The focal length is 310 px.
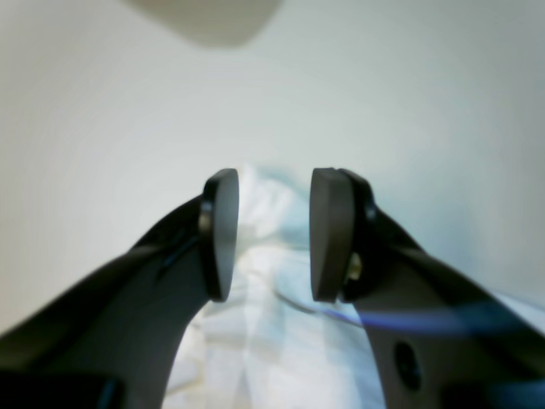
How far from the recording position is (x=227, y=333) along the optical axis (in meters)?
0.194

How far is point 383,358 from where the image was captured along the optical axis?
0.259 feet

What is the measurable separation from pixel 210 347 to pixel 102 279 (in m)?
0.143

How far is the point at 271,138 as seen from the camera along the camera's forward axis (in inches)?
9.90

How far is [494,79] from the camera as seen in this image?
309mm

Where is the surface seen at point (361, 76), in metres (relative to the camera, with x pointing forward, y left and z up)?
(0.290, -0.084, 0.121)

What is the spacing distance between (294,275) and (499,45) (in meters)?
0.348

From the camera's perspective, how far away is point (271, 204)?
22.8cm

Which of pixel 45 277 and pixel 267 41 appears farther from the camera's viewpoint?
pixel 267 41

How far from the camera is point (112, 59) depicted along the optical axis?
0.870 feet

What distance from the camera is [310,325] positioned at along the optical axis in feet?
0.660

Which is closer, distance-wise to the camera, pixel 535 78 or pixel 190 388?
pixel 190 388

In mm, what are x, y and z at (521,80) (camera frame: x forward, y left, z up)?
(314, -264, 132)

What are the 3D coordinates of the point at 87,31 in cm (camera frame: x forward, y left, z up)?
(27.4, 16.0, 15.0)

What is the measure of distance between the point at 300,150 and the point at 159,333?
0.645 ft

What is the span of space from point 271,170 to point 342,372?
148 millimetres

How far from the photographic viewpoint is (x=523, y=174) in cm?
26.5

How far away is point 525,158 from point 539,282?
11.5 centimetres

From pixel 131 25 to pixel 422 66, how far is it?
0.279 m

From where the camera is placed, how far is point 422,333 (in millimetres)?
63

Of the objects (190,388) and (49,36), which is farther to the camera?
(49,36)
